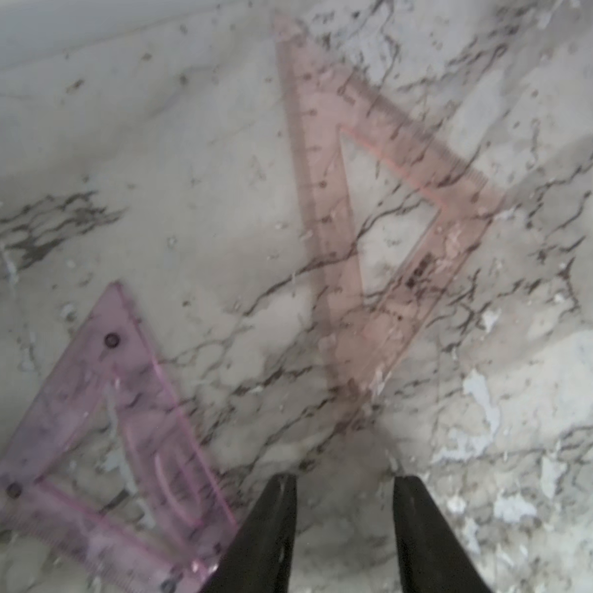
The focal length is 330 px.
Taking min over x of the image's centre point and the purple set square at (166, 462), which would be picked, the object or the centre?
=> the object
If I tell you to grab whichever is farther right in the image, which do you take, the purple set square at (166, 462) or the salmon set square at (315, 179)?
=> the salmon set square
